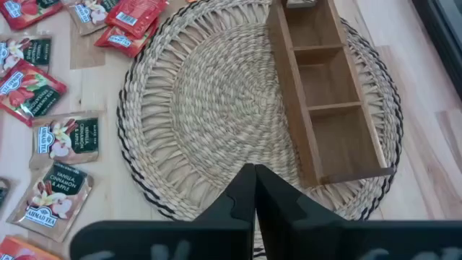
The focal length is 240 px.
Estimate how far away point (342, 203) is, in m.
0.282
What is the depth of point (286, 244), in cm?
6.2
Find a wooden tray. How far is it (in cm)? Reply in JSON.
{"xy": [330, 126], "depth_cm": 30.0}
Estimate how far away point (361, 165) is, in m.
0.273
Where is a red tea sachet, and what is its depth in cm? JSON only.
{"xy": [32, 91], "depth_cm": 29.3}
